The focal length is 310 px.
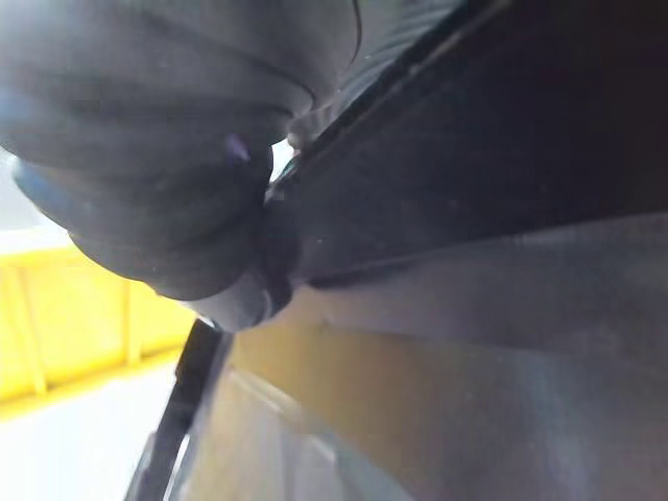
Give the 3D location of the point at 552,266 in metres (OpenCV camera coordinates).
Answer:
(0.037, 0.001, 0.052)

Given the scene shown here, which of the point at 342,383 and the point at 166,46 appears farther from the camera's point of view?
the point at 342,383

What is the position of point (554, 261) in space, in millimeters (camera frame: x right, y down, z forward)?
(38, 0, 52)

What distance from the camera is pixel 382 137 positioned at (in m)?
0.065

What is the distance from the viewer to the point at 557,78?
63mm

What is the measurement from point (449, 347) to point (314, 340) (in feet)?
0.149

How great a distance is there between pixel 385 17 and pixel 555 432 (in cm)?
8.2

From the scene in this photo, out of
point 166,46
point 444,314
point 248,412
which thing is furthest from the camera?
point 248,412

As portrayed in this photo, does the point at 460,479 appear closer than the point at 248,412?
Yes

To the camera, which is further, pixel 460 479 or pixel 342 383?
pixel 342 383

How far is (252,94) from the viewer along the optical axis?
0.055 meters

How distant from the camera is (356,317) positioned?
0.280 ft

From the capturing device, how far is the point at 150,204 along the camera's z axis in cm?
6.2

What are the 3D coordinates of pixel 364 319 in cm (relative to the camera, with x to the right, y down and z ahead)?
(1.0, 1.5, 8.3)

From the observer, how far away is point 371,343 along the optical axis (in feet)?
0.264

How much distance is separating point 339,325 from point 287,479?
0.056 metres

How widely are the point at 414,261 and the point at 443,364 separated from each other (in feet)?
0.072

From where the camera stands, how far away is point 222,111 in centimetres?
5.5

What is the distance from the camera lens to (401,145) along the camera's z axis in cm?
6.3

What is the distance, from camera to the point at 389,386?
70mm

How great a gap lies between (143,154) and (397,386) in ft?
0.215

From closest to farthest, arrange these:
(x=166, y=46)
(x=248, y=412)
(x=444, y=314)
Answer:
1. (x=166, y=46)
2. (x=444, y=314)
3. (x=248, y=412)

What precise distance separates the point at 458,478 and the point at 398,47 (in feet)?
0.299
